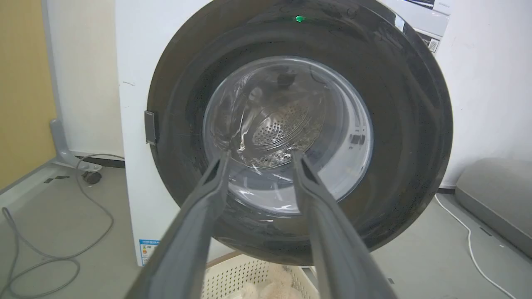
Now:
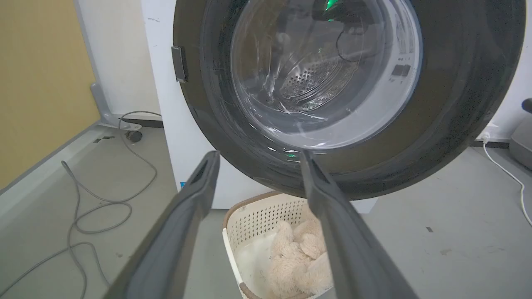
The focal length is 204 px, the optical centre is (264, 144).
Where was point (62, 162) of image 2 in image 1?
[3, 208]
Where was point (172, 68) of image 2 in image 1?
[143, 130]
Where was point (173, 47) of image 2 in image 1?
[147, 112]
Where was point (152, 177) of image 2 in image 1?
[107, 228]
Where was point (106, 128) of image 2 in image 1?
[60, 167]
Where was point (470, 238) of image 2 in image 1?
[429, 289]
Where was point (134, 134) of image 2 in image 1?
[92, 176]
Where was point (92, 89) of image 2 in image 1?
[51, 126]
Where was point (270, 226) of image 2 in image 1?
[235, 287]
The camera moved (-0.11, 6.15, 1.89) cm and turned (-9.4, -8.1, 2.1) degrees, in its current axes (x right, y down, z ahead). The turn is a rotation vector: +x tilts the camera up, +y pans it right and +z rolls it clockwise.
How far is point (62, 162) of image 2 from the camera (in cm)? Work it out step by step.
Same point in image 1: (3, 208)
Lens distortion: too large to triangulate
Depth by eye ≈ 76.6 cm
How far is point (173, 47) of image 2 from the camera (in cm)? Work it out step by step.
Same point in image 1: (147, 112)
Lens distortion: small
With the camera's turn undone = (147, 112) rotated by (9.4, 8.1, -2.1) degrees = (178, 84)
Shift in y = 84 - 47 = 37 px
Pixels from centre = 84 - 144 = -60 px
Depth = (focal length · move down - pixels from centre · move ahead) / shift = (204 · 6.15 - (-60) · 1.89) / 37 = (1254.6 - (-113.4)) / 37 = 1368 / 37 = 37.0 cm
